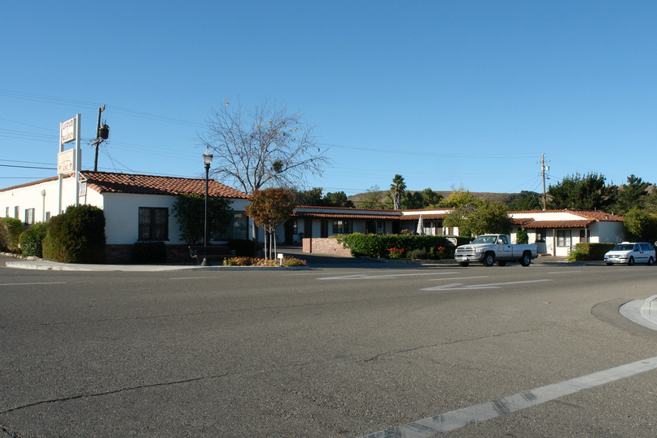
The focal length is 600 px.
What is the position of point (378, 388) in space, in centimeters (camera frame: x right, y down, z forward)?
(49, 168, 596)

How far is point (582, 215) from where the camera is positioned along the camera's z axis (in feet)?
167

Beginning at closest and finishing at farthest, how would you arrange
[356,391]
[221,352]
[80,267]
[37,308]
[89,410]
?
[89,410], [356,391], [221,352], [37,308], [80,267]

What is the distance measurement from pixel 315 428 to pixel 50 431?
199 centimetres

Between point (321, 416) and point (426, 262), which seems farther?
point (426, 262)

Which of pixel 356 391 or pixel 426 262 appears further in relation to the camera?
pixel 426 262

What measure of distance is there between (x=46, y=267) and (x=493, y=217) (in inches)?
1126

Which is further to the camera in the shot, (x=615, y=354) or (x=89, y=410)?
(x=615, y=354)

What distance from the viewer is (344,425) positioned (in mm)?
4828

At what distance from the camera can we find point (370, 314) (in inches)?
439

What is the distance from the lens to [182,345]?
25.3ft

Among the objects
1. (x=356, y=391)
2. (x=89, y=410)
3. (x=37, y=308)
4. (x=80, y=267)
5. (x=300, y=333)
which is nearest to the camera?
(x=89, y=410)

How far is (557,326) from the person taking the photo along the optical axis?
10.5 metres

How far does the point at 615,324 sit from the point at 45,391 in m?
9.49

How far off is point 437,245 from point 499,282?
58.6ft

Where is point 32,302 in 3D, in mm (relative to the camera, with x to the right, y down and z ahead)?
(-5638, 1595, 11391)

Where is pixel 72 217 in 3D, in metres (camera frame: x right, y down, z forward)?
(-11.10, -0.05, 25.86)

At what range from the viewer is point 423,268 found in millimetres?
29158

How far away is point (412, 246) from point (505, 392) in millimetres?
30901

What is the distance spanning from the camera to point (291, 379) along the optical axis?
619 centimetres

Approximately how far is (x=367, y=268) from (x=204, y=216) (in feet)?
26.9

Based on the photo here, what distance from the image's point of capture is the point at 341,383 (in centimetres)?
614

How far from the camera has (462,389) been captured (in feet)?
19.9
